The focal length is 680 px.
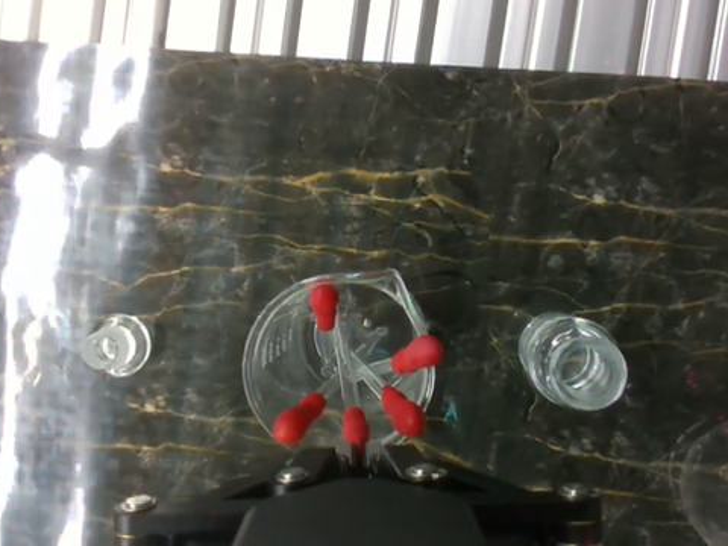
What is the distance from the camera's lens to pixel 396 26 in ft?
1.311

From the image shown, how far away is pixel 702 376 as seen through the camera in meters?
0.392

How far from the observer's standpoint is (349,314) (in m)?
0.405

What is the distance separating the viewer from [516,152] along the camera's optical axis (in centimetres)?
39.6

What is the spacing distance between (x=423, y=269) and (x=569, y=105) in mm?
125

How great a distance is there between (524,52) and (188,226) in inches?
8.76

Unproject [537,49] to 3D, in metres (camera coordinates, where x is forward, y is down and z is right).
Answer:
(0.393, -0.129, 0.100)

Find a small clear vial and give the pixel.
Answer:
(116,345)

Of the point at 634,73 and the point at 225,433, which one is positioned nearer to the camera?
the point at 634,73

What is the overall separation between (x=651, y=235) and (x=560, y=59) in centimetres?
11.3

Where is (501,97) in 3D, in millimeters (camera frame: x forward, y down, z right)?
(395, -101, 79)

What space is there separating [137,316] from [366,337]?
141 millimetres

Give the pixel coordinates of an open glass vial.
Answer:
(571, 361)

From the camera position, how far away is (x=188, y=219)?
415mm

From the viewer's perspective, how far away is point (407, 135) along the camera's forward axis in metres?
0.401

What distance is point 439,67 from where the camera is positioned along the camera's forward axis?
1.304 ft

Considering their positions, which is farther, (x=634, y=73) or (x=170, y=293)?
(x=170, y=293)

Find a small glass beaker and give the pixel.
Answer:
(278, 348)

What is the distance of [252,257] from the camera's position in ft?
1.352
